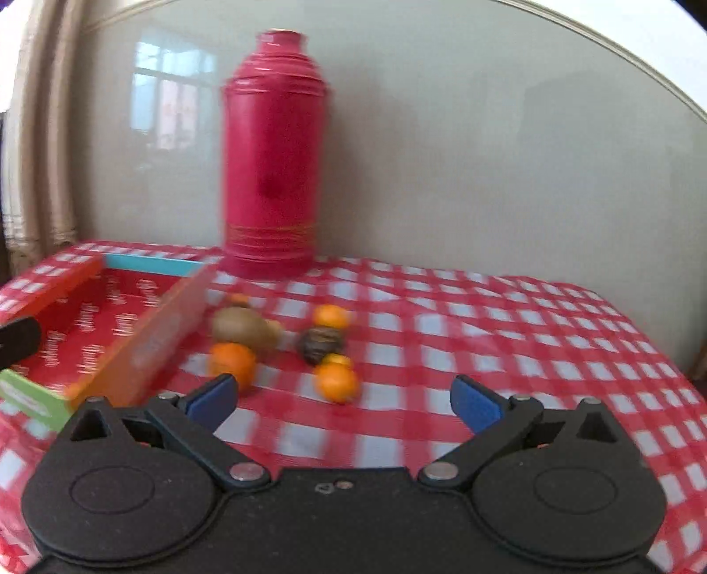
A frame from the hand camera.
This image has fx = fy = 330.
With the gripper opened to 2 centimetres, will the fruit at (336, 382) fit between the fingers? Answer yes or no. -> No.
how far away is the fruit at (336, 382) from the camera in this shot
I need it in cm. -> Close to 25.0 centimetres.
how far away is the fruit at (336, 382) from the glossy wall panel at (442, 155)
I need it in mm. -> Roughly 433 millimetres.
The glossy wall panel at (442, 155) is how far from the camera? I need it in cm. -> Looks like 50.3 centimetres.
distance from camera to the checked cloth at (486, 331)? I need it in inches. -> 14.6 inches.
